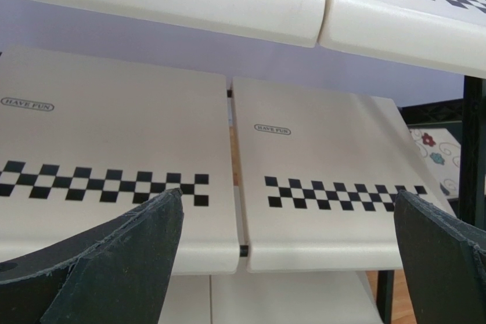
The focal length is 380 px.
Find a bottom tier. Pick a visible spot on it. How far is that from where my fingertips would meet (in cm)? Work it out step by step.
Where the fingertips would meet: at (287, 200), depth ~ 14.9 cm
Bottom tier: at (283, 310), depth ~ 48.4 cm
Forward = object depth - fingertip depth = 48.4 - 14.9 = 33.5 cm
Right of the fingertips ~ -0.8 cm
Down from the fingertips ~ 18.5 cm
Total distance = sqrt(forward**2 + right**2 + down**2) = sqrt(33.5**2 + (-0.8)**2 + 18.5**2) = 38.3 cm
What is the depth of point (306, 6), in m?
0.158
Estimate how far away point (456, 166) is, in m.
0.842
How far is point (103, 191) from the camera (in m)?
0.301
